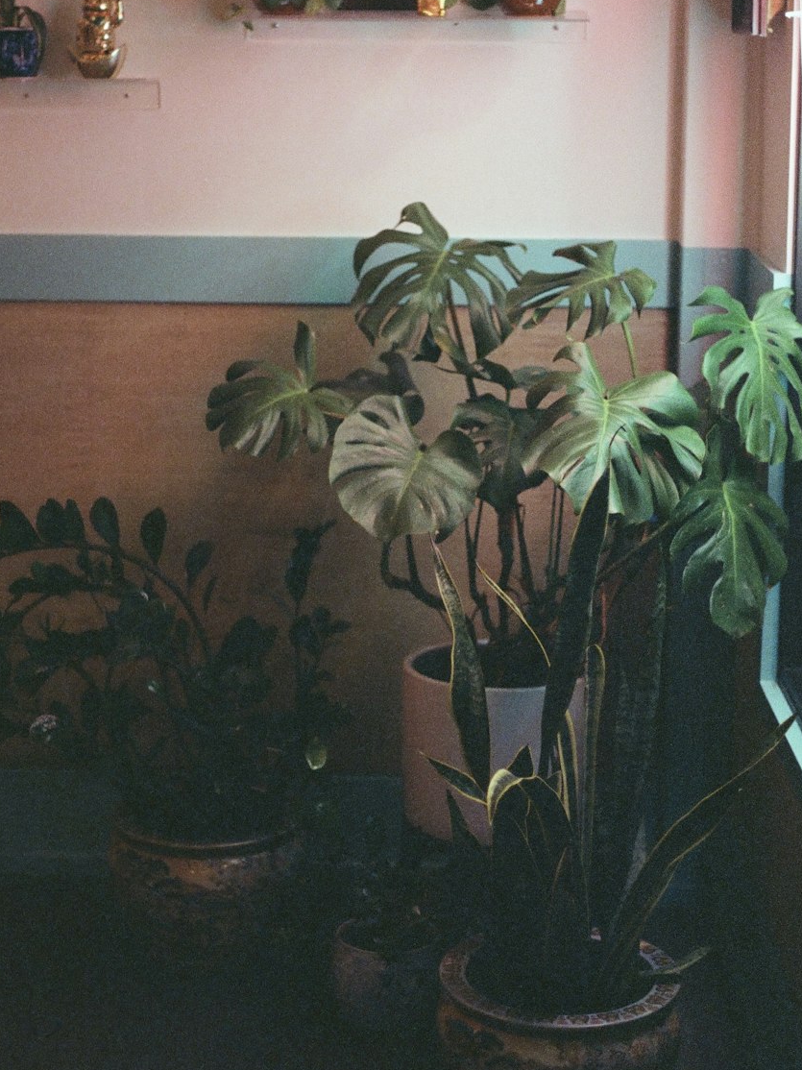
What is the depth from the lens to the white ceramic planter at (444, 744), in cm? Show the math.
Edge pixels: (445, 645), (445, 840)
Real size across the view: about 36.0 cm
Size in the image = 840 - 645 = 195 px
Focal length: about 1510 px
Depth = focal length * real size / size in the image = 1510 * 36.0 / 195 = 278.8 cm
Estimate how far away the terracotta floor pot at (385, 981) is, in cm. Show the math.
Edge pixels: (385, 918), (385, 1031)
Real size across the view: about 19.9 cm
Size in the image = 1031 - 918 = 113 px
Depth = focal length * real size / size in the image = 1510 * 19.9 / 113 = 265.9 cm
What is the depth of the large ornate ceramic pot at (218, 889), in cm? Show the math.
Edge pixels: (109, 850), (301, 861)
Real size across the view: about 36.3 cm
Size in the image = sqrt((301 - 109)^2 + (861 - 850)^2) = 192 px
Depth = focal length * real size / size in the image = 1510 * 36.3 / 192 = 285.5 cm
